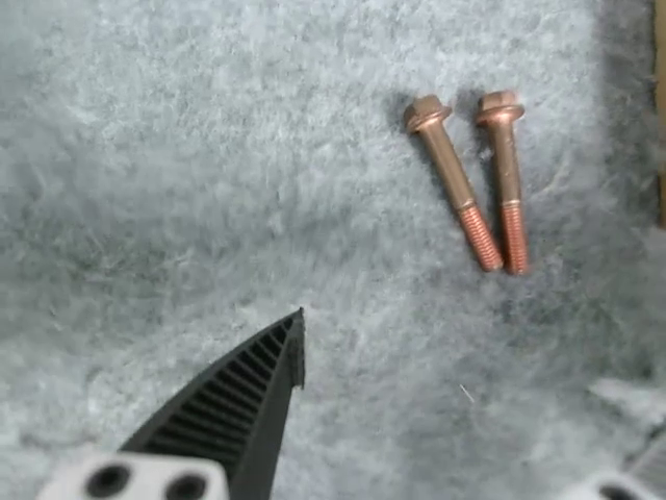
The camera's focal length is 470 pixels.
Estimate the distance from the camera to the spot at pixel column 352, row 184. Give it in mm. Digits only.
196
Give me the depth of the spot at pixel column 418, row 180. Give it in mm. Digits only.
200
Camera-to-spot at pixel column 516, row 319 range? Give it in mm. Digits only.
194
